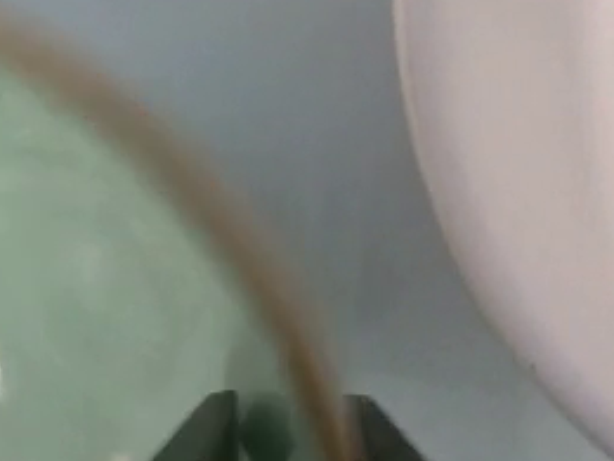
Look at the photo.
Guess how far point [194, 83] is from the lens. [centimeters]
approximately 15.8 cm
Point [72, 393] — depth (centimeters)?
approximately 16.4 cm
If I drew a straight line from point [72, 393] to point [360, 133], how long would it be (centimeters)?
approximately 6.9 cm
